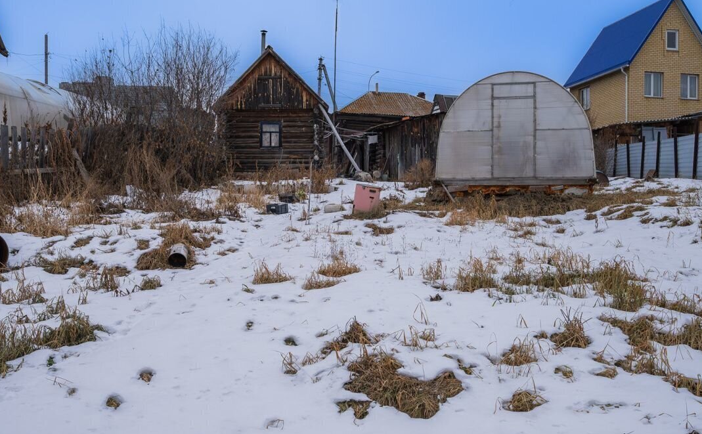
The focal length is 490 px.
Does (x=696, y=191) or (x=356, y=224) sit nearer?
(x=356, y=224)

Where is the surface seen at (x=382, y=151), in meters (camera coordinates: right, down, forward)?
(1.58, -3.35, 24.90)

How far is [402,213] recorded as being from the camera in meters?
10.1

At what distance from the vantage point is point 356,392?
3074 millimetres

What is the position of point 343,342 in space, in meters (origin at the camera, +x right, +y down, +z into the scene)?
(-0.06, 0.95, 3.74)

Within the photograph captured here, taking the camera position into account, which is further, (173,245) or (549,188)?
(549,188)

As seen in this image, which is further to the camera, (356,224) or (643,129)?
(643,129)

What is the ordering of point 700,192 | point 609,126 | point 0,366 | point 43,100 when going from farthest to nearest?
1. point 609,126
2. point 43,100
3. point 700,192
4. point 0,366

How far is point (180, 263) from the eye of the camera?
258 inches

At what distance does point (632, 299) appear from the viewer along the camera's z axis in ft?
14.8

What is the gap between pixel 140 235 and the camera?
7.48 m

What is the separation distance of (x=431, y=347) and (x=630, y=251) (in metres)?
4.86

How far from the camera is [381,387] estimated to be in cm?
302

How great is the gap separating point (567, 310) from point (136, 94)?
13.0 metres

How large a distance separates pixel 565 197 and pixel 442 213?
319cm

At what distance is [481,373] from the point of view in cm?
325

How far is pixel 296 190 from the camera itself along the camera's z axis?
42.4 ft

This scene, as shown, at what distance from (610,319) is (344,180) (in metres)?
13.3

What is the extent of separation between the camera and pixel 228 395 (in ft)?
10.1

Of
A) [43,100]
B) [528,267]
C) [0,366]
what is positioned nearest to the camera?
[0,366]

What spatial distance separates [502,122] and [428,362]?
32.2 feet

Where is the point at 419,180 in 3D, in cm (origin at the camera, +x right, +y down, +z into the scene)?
(216, -116, 1572)

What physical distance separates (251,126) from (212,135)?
619 centimetres
